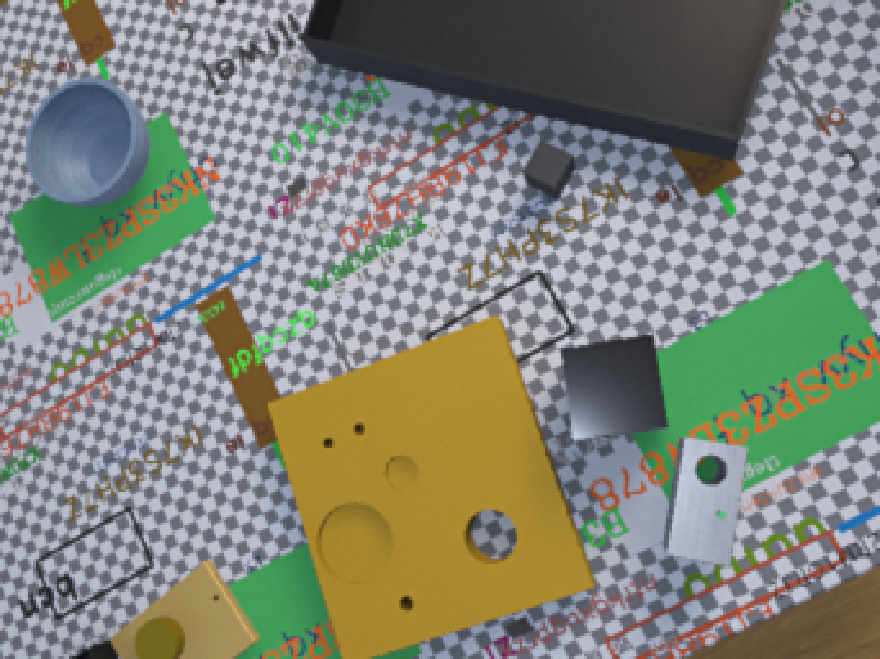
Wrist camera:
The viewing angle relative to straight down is 17°.
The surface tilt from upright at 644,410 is 90°.
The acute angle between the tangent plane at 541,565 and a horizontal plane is 0°.
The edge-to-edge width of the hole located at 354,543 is 5cm.
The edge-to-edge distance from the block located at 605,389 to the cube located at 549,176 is 10cm.
